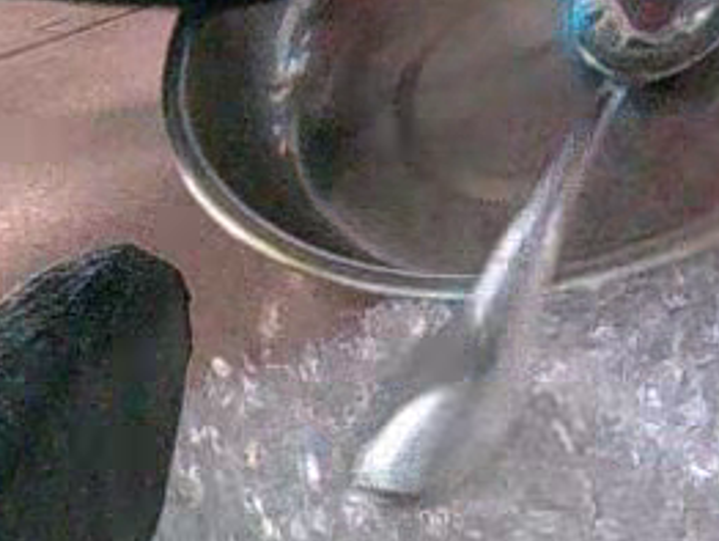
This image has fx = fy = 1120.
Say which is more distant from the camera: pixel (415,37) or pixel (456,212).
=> pixel (415,37)
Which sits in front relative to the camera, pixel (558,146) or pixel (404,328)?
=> pixel (404,328)
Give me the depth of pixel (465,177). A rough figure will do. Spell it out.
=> two hundred forty-seven millimetres
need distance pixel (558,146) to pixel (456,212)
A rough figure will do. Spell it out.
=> twenty-eight millimetres
